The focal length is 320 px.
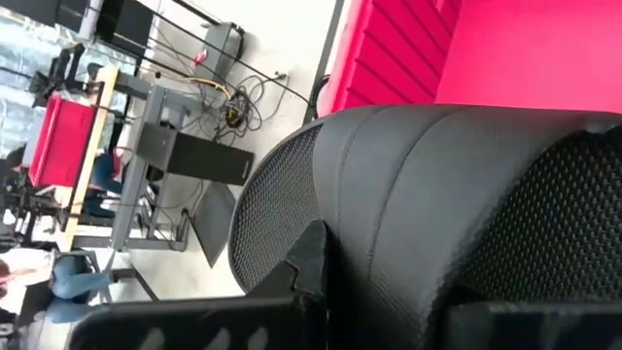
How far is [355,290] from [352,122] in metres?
0.054

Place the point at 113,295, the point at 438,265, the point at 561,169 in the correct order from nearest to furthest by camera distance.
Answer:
the point at 438,265, the point at 561,169, the point at 113,295

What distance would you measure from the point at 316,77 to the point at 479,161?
6.479ft

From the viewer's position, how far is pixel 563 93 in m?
0.352

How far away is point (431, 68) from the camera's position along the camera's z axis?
43.7cm

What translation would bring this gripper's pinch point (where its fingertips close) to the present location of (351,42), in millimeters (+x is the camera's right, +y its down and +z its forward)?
(30, -164, 225)

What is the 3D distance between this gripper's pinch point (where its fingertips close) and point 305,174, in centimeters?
2.7

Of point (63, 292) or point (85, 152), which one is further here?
point (63, 292)

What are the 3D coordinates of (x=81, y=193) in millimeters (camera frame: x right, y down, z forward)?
(-1580, 104, 2119)

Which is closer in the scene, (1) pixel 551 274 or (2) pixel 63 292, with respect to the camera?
(1) pixel 551 274

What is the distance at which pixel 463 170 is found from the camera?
0.070 meters

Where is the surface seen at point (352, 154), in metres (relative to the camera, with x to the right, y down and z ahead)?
(0.012, -0.008, 0.097)

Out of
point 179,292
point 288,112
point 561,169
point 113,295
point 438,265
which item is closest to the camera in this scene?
point 438,265

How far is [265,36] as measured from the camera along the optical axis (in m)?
2.402

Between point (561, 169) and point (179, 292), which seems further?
point (179, 292)

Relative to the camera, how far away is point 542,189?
3.93 inches

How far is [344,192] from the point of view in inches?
3.73

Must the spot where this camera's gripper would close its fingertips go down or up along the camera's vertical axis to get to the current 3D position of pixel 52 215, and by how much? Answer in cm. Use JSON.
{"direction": "down", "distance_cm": 24.6}

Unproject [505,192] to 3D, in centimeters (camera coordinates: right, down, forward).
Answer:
(3.9, 0.3, 6.3)

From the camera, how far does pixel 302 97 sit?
2.003 metres

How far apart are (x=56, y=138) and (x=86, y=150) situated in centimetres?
16.8

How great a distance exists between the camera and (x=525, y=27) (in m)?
0.392

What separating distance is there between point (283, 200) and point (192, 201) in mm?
2884

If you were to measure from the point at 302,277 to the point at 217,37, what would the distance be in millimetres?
2988

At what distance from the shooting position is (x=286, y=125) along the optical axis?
2083 mm

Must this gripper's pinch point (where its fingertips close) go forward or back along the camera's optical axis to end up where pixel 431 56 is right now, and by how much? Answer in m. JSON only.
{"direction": "forward", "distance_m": 0.324}

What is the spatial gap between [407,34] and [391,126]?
0.355 m
